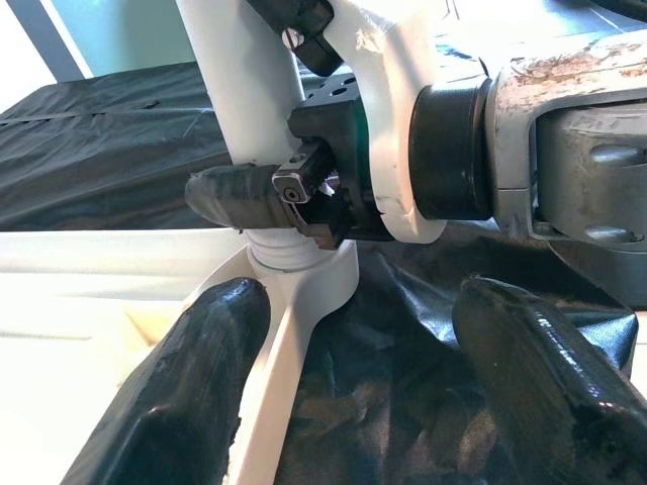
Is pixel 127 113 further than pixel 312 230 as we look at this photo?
Yes

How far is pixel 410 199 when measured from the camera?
0.122 metres

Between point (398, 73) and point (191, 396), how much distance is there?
0.092 m

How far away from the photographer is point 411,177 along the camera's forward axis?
4.70 inches

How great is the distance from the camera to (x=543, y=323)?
71 millimetres

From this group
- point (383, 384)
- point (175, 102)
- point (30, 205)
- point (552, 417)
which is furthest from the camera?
point (175, 102)

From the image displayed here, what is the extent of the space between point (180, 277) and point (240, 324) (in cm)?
14.2

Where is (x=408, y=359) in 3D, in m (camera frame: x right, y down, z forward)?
(0.032, 0.045, 0.166)

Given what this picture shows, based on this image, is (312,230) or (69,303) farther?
(69,303)

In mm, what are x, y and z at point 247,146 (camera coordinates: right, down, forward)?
(-31, -38, 156)

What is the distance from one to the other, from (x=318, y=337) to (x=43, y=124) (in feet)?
1.519

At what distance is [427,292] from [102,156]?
1.014 ft

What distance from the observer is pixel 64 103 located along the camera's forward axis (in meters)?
0.522

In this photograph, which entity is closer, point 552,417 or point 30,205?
point 552,417

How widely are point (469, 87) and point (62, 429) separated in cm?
18.6

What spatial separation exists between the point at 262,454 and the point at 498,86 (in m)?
0.131

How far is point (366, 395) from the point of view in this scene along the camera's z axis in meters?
0.159

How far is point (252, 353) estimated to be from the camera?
0.093 m

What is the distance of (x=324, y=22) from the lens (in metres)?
0.108

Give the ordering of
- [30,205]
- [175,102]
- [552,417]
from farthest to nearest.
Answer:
[175,102] → [30,205] → [552,417]

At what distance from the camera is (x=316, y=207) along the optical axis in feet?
0.453

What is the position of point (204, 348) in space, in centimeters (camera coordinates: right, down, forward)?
(-2.1, 1.7, 7.1)

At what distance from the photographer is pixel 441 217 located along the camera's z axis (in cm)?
12.6
